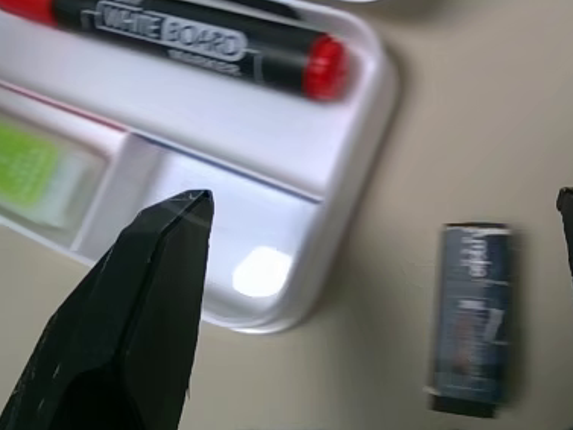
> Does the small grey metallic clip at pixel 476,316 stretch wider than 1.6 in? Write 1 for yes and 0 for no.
0
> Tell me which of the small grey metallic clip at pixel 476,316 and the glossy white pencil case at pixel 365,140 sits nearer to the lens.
The small grey metallic clip.
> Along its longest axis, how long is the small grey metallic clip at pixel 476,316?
Approx. 45 mm.
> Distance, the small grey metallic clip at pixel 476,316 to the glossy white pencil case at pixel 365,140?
Approx. 53 mm.
